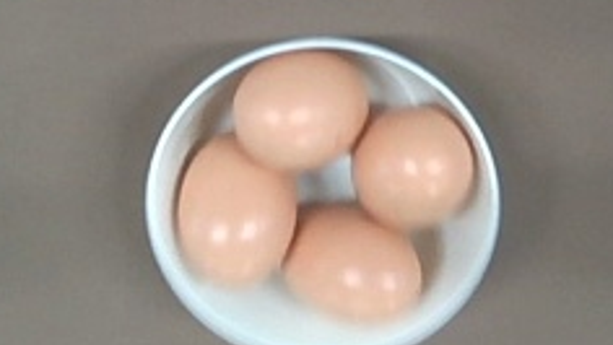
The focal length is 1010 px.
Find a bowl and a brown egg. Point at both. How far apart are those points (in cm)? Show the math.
Bowl: at (266, 320), depth ≈ 36.6 cm
Brown egg: at (237, 203), depth ≈ 34.3 cm
Gap in the image plane ≈ 4.6 cm
Depth gap = 36.6 - 34.3 = 2.3 cm
Total distance = √(gap in the image plane² + depth gap²) = √(4.6² + 2.3²) = 5.1 cm
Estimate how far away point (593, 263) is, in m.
0.401
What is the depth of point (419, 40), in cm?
37.3
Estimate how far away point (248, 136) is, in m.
0.334
